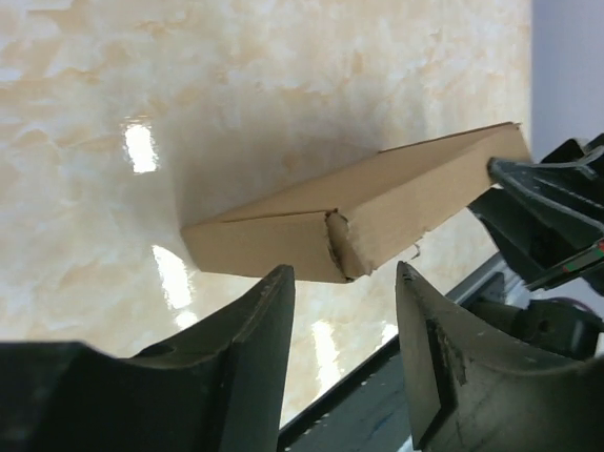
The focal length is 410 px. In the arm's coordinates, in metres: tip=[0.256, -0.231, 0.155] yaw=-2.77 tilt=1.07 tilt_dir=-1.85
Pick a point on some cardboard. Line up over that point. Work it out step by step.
Cardboard: pixel (341, 223)
Going straight down, the gripper lands at: (168, 238)
Error right in the image ≈ 0.012 m
Error up in the image ≈ 0.017 m
Image right, in the arm's axes = (cos(yaw), sin(yaw)) = (cos(-2.77), sin(-2.77)) = (-0.932, -0.363)
Image up, in the arm's axes = (-sin(yaw), cos(yaw)) = (0.363, -0.932)
Move = error right · image right + error up · image up = 0.012 · (-0.932, -0.363) + 0.017 · (0.363, -0.932) = (-0.005, -0.020) m
Target = tip + move = (0.256, -0.231) + (-0.005, -0.020) = (0.251, -0.251) m
Length of the move = √((-0.005)² + (-0.020)²) = 0.021 m
Lined up to begin with (within 0.02 m)? 0.021 ≥ 0.02, so no
